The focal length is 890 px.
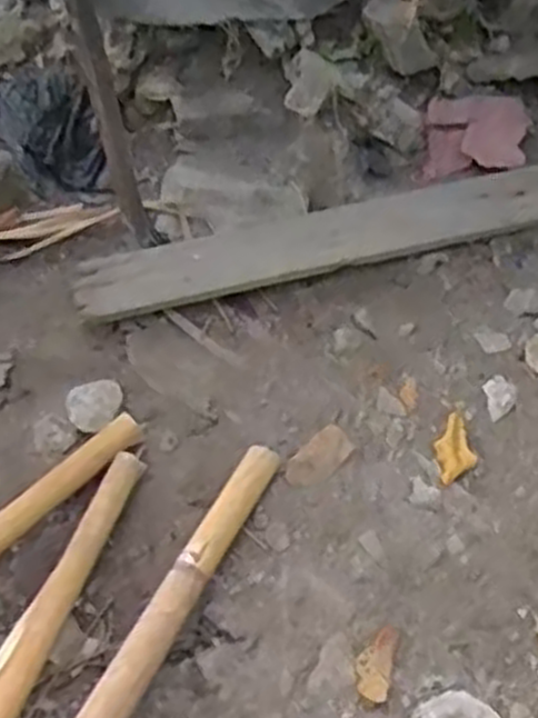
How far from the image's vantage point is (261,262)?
1.080 meters

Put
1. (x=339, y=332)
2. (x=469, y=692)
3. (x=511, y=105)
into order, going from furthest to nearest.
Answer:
(x=511, y=105) > (x=339, y=332) > (x=469, y=692)

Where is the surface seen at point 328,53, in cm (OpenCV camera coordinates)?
(8.1, -41.7, 123.2)

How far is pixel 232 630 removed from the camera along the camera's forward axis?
0.844 meters

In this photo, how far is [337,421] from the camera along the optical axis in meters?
0.968

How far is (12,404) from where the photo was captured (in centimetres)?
101.8

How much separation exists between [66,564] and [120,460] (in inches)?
4.97

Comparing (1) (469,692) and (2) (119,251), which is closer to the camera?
(1) (469,692)

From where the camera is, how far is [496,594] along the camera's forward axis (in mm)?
859

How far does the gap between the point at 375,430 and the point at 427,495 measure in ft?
0.300

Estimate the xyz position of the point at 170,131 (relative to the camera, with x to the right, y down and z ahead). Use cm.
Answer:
(-13.7, -31.5, 123.6)

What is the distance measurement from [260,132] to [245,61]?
108 millimetres

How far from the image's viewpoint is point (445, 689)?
2.637 ft

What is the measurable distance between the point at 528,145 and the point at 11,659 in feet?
2.863

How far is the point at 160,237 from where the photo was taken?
1142mm

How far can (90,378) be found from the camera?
103.0cm

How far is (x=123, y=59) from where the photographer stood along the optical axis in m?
1.237

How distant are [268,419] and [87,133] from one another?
52.3 centimetres

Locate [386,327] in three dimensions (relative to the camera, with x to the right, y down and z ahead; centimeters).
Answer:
(13.5, -3.6, 103.7)

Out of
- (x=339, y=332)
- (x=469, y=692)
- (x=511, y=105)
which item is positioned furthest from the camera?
(x=511, y=105)

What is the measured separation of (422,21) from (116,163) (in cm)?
45.1

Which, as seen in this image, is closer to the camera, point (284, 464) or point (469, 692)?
point (469, 692)
